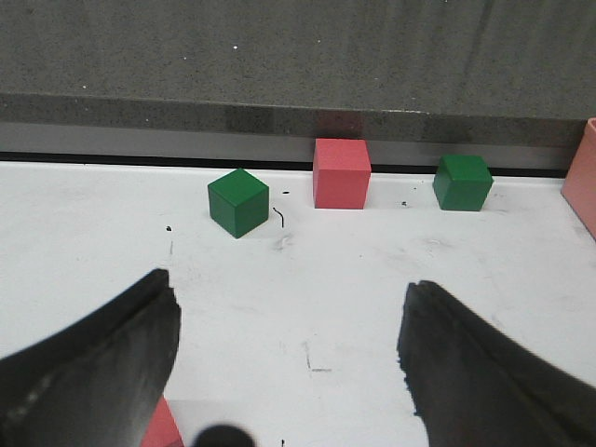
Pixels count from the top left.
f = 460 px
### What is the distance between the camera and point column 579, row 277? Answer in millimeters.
483

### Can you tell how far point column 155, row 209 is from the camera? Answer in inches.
20.4

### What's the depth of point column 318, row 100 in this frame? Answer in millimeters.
539

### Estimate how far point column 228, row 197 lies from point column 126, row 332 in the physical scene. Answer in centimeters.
38.9

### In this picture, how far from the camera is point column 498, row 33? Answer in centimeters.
72.7

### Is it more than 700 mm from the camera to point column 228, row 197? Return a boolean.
false

